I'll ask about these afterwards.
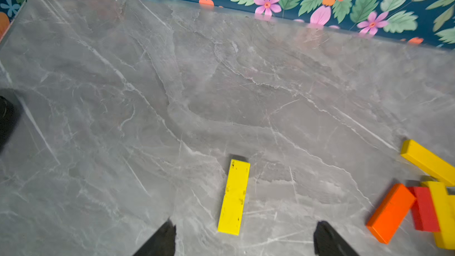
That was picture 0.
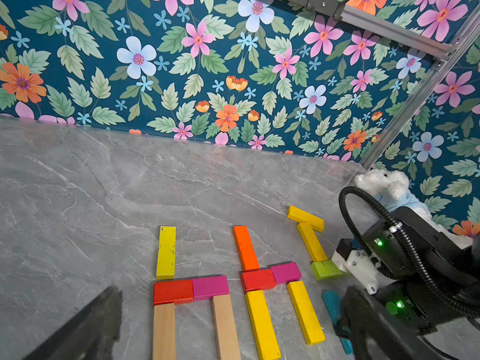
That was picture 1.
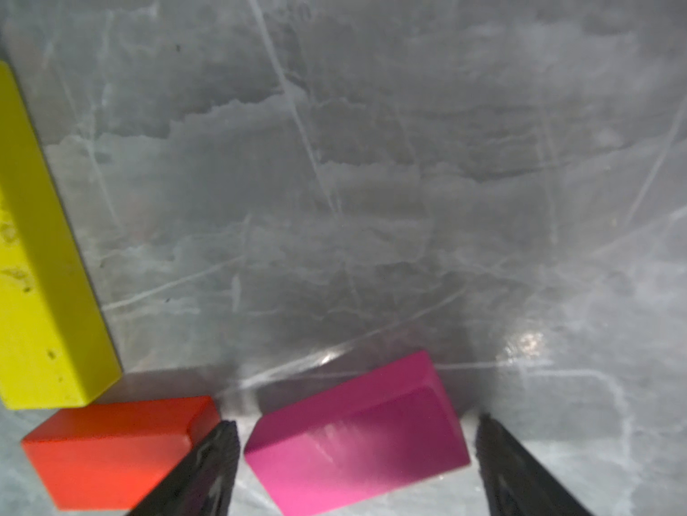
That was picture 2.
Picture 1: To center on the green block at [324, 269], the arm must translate right.
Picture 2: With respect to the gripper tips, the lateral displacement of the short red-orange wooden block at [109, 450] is 0.074m to the left.
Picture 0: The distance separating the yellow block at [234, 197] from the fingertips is 0.166m.
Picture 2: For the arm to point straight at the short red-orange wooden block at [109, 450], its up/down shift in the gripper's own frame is 0.002m down.
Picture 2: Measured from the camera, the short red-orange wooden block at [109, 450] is 0.094m away.
